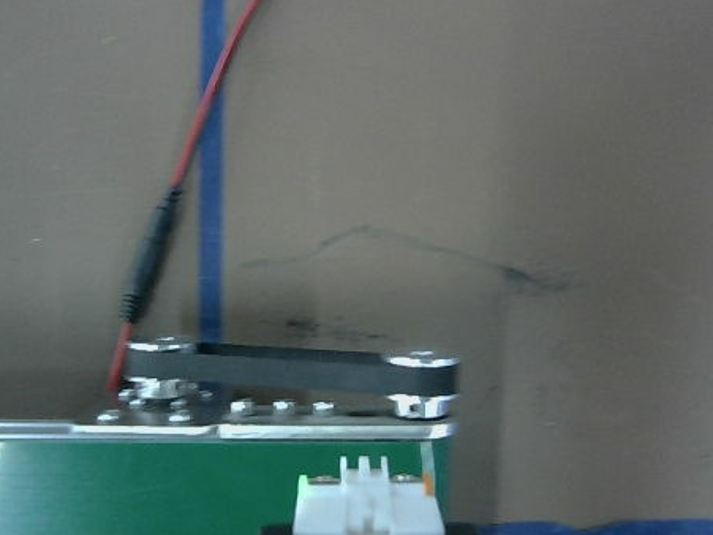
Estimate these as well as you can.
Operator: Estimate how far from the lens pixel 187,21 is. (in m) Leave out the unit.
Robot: 0.30
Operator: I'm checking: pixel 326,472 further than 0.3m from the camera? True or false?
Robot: False
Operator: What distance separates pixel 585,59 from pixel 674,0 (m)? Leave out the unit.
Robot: 0.04
